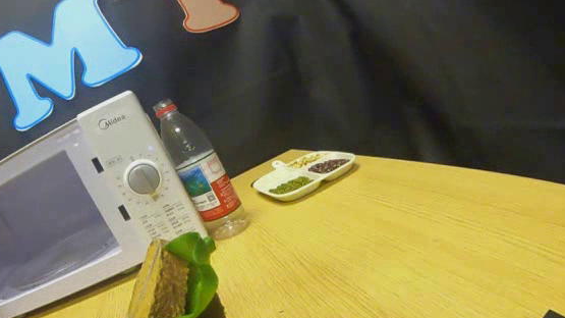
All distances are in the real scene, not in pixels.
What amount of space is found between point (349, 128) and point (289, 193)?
0.421 m

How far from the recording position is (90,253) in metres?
0.405

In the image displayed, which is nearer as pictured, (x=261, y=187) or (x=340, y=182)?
(x=340, y=182)

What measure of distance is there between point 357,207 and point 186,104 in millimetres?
490

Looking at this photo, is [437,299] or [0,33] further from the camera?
[0,33]

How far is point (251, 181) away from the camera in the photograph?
0.655 m

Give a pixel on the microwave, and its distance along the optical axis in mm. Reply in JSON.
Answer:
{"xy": [41, 229], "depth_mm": 377}

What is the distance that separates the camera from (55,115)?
61.7 cm

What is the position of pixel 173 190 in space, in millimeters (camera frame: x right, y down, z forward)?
(-131, 42, 387)

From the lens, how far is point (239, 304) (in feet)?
0.877

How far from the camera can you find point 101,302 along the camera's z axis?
1.098 ft

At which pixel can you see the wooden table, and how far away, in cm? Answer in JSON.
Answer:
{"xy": [428, 294], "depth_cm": 21.1}

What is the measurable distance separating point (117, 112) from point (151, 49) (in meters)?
0.411

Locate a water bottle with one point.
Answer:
(204, 178)

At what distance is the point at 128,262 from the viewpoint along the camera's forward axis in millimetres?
392

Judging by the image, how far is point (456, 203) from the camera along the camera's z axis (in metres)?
0.320

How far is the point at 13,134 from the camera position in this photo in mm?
586

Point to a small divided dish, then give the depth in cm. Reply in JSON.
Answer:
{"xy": [305, 173], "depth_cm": 54.3}

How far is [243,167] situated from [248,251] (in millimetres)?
423

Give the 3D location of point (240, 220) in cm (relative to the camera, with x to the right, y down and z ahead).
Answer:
(-5.5, 9.5, 44.3)
